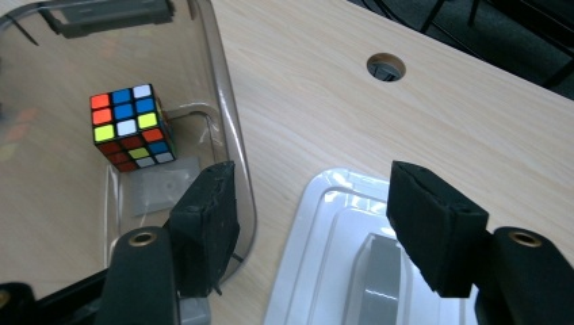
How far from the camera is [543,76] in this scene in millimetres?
1187

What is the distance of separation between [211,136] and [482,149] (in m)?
0.295

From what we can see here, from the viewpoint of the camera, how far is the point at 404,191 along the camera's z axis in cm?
8.8

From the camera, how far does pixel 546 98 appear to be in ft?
1.155

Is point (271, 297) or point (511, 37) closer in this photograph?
point (271, 297)

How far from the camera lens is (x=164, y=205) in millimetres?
286

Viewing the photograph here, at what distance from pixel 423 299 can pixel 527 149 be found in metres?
0.209

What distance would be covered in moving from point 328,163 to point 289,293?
13.2 cm

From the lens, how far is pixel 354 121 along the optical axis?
0.334 metres

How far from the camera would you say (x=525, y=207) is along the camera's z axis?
0.289 metres

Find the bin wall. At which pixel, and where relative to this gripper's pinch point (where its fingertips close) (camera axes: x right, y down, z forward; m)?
[230, 127], offset (-0.041, -0.027, 0.060)

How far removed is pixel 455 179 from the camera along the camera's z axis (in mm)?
302

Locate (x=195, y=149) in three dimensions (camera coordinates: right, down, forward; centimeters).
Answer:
(-9.7, -1.3, 31.3)

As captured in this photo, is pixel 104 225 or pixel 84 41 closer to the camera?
pixel 84 41

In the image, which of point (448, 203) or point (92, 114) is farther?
point (92, 114)

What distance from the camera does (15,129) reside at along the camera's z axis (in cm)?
32.6

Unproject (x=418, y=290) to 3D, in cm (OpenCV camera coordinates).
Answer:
(11.5, 11.2, 25.4)

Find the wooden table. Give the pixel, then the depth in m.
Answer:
(439, 115), 0.339 m

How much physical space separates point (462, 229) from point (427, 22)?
3.979ft
